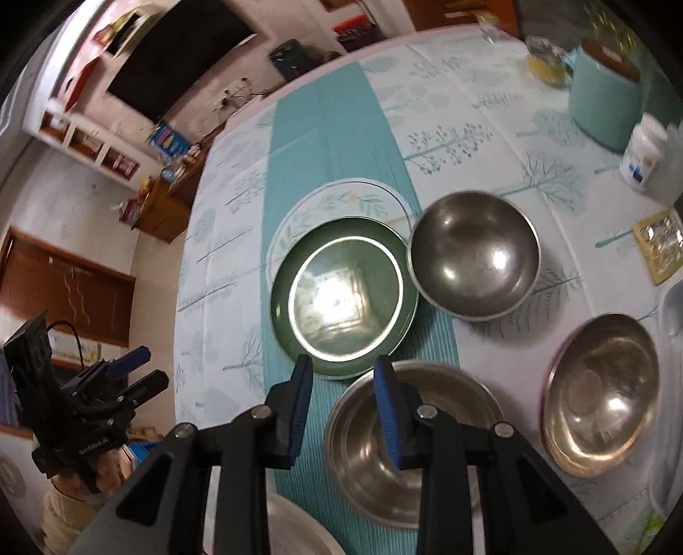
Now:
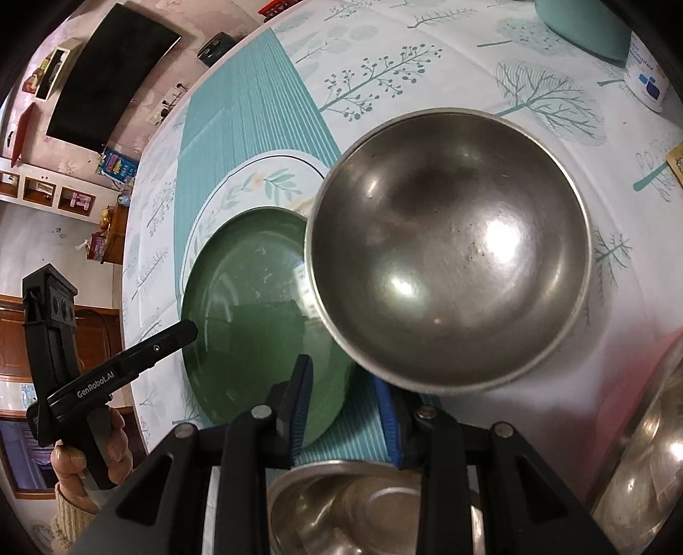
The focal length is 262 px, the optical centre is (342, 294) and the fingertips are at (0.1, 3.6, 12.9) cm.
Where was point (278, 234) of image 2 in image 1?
[374, 237]
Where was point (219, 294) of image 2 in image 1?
[313, 267]
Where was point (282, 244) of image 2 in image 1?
[377, 244]
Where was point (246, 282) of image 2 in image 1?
[340, 263]
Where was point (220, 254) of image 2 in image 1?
[321, 241]
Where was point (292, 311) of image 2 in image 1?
[375, 284]
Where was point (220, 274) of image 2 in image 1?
[317, 254]
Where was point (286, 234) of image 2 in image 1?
[380, 238]
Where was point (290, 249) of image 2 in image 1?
[383, 248]
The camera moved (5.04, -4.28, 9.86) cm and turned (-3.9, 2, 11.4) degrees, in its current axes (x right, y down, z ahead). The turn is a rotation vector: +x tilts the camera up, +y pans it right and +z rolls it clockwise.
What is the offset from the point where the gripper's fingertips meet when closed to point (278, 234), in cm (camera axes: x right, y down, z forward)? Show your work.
Same point in image 1: (374, 237)
Lens distortion: small
Without the rotation = (374, 237) rotated by (3.9, -2, -11.4) degrees = (351, 214)
Disparity in x = 351 - 278 = 73 px
Pixels from centre = 351 - 342 = 9 px
Depth = (focal length * move right - pixels from centre * move ahead) / disparity = (262 * 5.04 - 9 * 9.86) / 73 = (1320.48 - 88.74) / 73 = 1231.74 / 73 = 16.9 cm
Right of the camera ~ -4.3 cm
Down from the camera ~ -4.1 cm
From the fingertips = (right, down, depth) - fingertips = (-4.3, -4.1, 16.9) - (0.1, 3.6, 12.9) = (-4.4, -7.7, 4.0) cm
If I closed now, would that point be between the fingertips? no
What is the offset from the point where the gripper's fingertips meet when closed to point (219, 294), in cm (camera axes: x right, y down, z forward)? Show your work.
Same point in image 1: (313, 267)
Lens distortion: too large to triangulate
Depth ~ 19.8 cm
Right of the camera ~ -10.1 cm
Down from the camera ~ 0.0 cm
From the fingertips = (right, down, depth) - fingertips = (-10.1, 0.0, 19.8) - (0.1, 3.6, 12.9) = (-10.2, -3.6, 6.9) cm
If I closed now, would that point be between the fingertips? no
